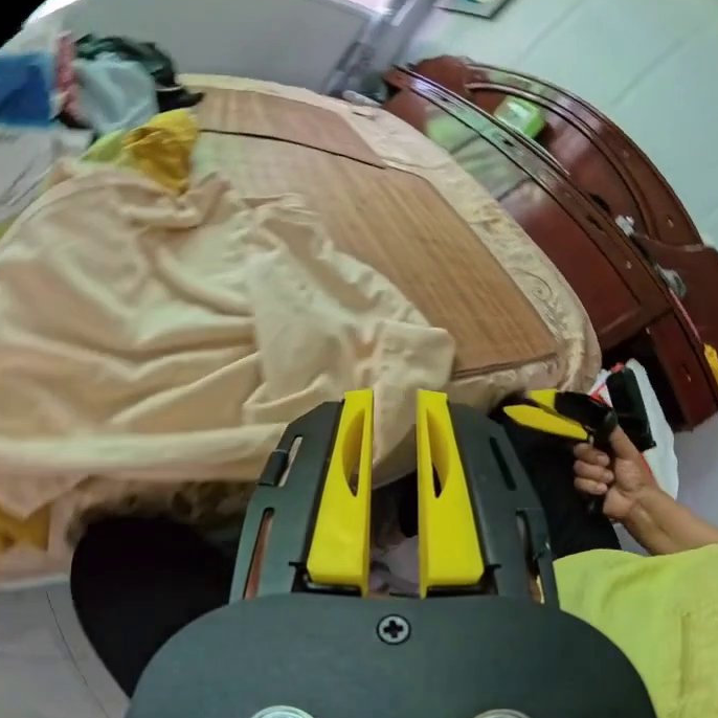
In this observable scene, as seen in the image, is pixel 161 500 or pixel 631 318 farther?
pixel 631 318

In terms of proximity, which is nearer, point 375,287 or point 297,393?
point 297,393

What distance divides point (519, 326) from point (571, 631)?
85.7 centimetres

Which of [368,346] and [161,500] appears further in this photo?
[368,346]

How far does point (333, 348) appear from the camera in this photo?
43.3 cm

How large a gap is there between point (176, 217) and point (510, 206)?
1309 millimetres

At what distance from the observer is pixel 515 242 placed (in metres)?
1.052

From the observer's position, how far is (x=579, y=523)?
0.345 m

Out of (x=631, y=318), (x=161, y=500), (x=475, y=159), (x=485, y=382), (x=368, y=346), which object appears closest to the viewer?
(x=161, y=500)

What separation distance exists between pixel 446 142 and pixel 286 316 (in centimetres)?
164.5

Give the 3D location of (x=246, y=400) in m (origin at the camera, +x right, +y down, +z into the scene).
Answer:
(-0.134, 0.046, 0.336)

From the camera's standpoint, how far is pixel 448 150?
4.561 feet

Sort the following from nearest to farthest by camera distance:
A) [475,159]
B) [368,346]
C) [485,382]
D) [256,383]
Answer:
[256,383] < [368,346] < [485,382] < [475,159]

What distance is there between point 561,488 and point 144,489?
23.61 inches

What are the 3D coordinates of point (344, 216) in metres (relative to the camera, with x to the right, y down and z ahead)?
(-0.041, -0.353, 0.694)

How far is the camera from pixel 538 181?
1.079 meters

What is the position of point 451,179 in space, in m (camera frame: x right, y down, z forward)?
(0.417, -0.884, 1.255)

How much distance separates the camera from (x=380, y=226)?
2.418 feet

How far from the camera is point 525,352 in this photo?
696 millimetres

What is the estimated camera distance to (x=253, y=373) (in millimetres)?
358

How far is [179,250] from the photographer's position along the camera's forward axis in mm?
436

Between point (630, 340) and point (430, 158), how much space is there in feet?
4.218

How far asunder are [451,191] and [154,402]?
1401mm
